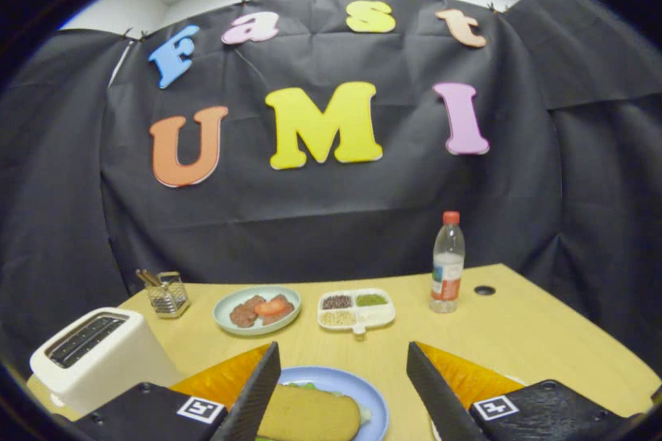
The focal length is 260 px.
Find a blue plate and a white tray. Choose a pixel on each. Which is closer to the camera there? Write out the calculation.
Blue plate: at (334, 381), depth ~ 30.9 cm
White tray: at (374, 316), depth ~ 49.1 cm
Compare the depths: 30.9 < 49.1
Closer to the camera: blue plate
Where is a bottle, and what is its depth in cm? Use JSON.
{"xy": [449, 246], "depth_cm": 46.8}
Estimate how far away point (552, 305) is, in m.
0.437
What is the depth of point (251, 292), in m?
0.620
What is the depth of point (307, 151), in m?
0.776
